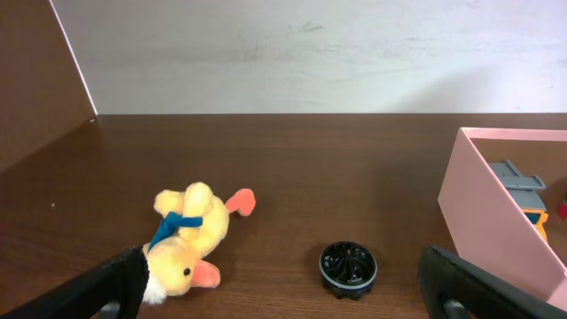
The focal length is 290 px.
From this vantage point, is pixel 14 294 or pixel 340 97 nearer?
pixel 14 294

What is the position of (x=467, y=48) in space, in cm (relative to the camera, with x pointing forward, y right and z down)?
(51.7, 33.0, -20.4)

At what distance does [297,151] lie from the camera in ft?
1.606

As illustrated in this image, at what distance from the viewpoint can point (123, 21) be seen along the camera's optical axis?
568 millimetres

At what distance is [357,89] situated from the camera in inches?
22.96

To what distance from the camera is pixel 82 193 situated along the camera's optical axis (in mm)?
421

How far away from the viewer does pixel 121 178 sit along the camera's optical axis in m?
0.450

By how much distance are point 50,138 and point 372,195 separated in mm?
628

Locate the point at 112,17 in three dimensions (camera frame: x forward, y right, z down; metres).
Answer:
(0.567, -0.344, -0.285)

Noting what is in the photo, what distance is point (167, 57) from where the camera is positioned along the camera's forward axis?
59.6cm

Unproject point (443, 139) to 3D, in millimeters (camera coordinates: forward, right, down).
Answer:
(497, 274, -36)

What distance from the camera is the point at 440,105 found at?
1.901 feet

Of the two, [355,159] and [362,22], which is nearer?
[355,159]

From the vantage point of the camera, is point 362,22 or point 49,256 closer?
point 49,256

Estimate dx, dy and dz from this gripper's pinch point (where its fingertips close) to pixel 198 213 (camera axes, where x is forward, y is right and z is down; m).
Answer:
(0.177, -0.081, 0.017)

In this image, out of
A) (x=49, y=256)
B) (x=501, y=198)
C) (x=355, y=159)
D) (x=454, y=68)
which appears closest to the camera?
(x=501, y=198)

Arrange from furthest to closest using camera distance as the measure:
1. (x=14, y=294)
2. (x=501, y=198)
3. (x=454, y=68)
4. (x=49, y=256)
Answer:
(x=454, y=68) → (x=49, y=256) → (x=14, y=294) → (x=501, y=198)

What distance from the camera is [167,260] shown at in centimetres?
24.6

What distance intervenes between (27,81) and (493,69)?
86.6 centimetres

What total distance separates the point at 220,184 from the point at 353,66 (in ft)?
1.135

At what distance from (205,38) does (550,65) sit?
2.106 ft

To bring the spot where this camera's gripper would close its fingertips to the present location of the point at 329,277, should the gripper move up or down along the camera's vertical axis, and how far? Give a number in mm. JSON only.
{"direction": "down", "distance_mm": 72}

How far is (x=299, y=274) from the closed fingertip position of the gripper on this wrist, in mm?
206

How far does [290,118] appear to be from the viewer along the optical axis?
607 mm

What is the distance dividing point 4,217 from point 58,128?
27.2 centimetres

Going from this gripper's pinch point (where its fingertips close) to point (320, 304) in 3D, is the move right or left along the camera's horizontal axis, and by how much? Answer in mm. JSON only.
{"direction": "right", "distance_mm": 32}

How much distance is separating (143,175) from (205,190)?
227 mm
